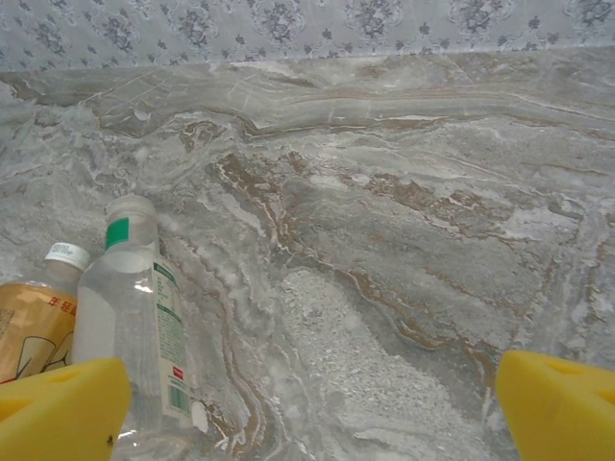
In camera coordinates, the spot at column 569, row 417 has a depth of 70 millimetres.
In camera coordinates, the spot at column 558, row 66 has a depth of 385 millimetres.
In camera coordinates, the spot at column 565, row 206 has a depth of 296 millimetres.
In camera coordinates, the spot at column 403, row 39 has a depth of 449 millimetres.
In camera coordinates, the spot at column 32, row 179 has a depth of 424 millimetres.
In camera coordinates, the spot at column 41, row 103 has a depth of 510 millimetres.
